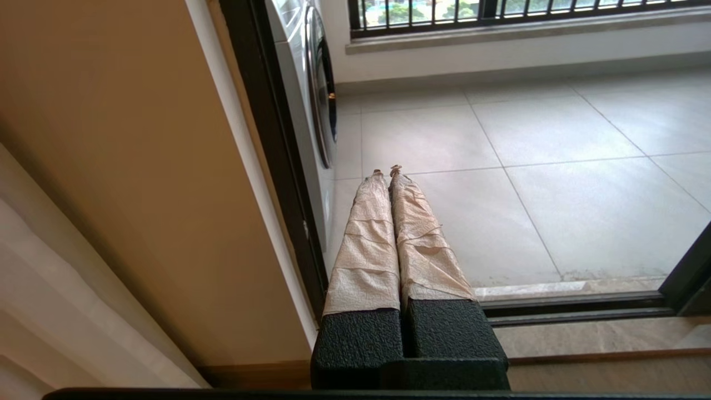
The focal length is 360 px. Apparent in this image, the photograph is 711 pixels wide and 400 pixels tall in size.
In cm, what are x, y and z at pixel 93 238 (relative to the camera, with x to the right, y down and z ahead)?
(-37.7, 4.2, 50.9)

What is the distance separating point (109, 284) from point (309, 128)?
0.50 m

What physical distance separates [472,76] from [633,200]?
0.95m

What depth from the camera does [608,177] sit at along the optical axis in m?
1.29

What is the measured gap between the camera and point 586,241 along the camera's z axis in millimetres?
1102

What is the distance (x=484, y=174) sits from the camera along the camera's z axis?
4.461 feet

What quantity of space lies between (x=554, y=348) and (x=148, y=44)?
0.99m

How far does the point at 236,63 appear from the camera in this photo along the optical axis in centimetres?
44.1

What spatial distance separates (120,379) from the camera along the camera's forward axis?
53.1 cm

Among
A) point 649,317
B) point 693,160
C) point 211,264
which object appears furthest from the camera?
point 693,160

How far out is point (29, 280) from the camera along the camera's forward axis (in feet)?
1.30

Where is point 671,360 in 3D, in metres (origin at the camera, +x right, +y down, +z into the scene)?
(0.723, 0.352, 0.838)

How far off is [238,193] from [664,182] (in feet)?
4.72

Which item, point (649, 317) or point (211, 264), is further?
point (649, 317)

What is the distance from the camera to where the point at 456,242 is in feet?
3.78

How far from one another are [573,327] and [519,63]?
1.36 m

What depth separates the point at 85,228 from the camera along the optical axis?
49.7cm

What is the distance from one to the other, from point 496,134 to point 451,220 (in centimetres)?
54.1

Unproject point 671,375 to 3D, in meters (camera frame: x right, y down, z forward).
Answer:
(0.706, 0.375, 0.818)

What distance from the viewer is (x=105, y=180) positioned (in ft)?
1.47

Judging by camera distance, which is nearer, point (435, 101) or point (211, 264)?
point (211, 264)

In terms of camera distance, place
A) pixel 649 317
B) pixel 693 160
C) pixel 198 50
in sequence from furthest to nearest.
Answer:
pixel 693 160
pixel 649 317
pixel 198 50

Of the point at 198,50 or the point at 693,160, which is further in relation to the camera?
the point at 693,160
